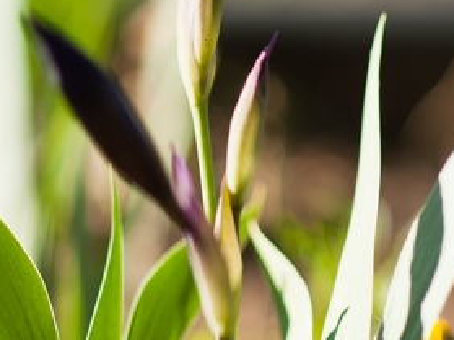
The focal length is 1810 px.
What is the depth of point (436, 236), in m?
0.41
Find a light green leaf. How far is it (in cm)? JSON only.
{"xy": [441, 262], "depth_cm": 40.8}
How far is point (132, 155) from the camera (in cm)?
37.7
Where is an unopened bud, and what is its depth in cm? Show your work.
Location: (108, 117)
Edge pixels: (34, 18), (184, 225)
Size in the image = √((184 - 34)² + (225 - 18)²) = 256 px
Physical size ≈ 5.3 cm
Distance from the camera = focal length · physical size / size in the image = 1810 · 5.3 / 256 = 37.5 cm
